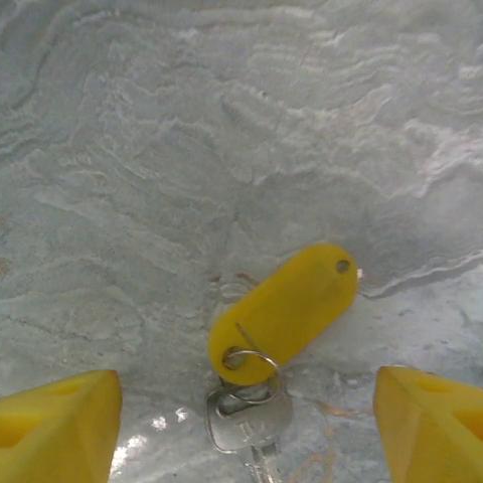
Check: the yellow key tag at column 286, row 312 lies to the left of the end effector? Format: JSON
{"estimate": false}

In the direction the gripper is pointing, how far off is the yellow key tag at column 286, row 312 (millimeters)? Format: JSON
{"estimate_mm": 21}

